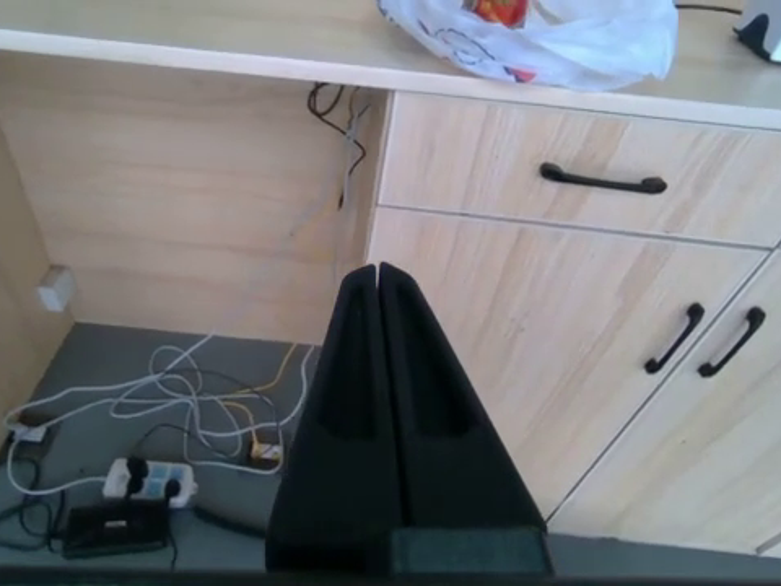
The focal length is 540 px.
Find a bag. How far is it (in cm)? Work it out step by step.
Pixel: (591, 43)
Edges: (425, 45), (676, 45)
Apparent span = 676 - 425 = 251 px
Real span ≈ 19.5 cm
Distance from the camera = focal length · real span / apparent span = 540 · 19.5 / 251 = 42.0 cm
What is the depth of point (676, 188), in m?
0.540
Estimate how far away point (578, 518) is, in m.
1.044
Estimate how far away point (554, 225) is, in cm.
58.0
